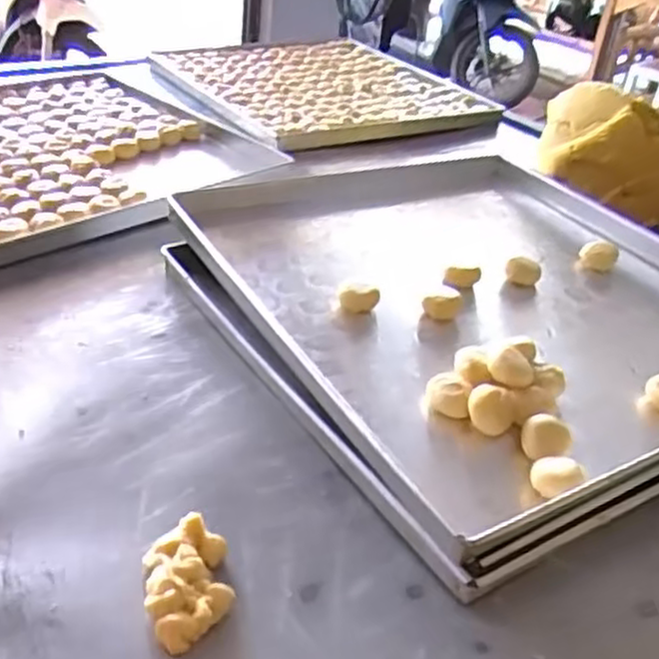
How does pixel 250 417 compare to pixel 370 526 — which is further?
pixel 250 417

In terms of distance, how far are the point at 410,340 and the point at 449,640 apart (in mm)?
278

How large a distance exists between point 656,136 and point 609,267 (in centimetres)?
25.0

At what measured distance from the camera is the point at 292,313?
702mm

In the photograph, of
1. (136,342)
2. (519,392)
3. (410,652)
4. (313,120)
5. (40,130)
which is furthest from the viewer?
(313,120)

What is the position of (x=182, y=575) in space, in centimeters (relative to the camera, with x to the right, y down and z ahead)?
(-9.3, 15.6, 47.7)

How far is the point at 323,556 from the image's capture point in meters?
0.531

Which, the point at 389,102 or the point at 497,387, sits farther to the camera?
the point at 389,102

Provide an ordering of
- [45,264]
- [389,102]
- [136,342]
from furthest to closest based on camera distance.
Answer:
[389,102]
[45,264]
[136,342]

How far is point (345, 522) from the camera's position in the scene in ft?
1.833

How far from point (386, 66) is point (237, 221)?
0.835 metres

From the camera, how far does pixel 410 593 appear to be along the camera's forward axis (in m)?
0.514

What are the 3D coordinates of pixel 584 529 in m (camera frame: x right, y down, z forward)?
(0.182, 0.143, 0.544)

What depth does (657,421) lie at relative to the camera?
650 millimetres

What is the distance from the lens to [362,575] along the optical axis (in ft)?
1.706

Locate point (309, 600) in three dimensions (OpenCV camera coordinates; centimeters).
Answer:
(-1.4, 17.9, 50.1)

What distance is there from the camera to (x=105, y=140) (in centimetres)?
107.3

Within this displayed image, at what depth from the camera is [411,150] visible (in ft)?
4.223

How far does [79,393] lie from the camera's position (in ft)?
2.101

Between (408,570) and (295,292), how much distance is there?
29.9 cm

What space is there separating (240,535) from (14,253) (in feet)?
1.433

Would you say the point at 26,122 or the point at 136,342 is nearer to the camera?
the point at 136,342

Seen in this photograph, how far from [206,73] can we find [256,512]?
1.096 meters
